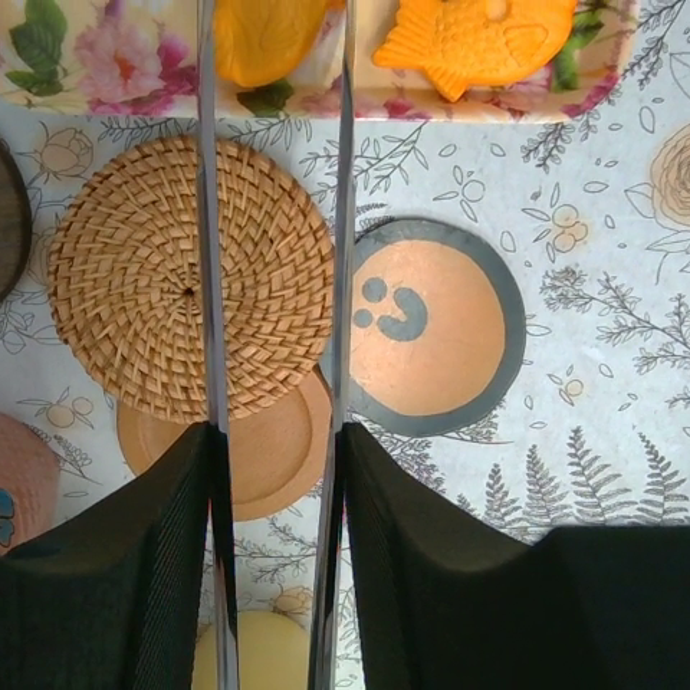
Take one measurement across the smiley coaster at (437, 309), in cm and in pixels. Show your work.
Physical span ≈ 8.8 cm
Opposite edges: (435, 435), (440, 223)
Apparent span = sqrt((440 - 435)^2 + (435 - 223)^2) = 212 px
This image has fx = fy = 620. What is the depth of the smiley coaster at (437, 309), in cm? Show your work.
Depth = focal length * physical span / apparent span = 620 * 8.8 / 212 = 25.7 cm
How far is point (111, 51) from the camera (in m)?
0.207
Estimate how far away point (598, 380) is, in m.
0.255
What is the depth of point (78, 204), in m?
0.221
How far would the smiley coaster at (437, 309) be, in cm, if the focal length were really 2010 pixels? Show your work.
Depth = focal length * physical span / apparent span = 2010 * 8.8 / 212 = 83.4 cm
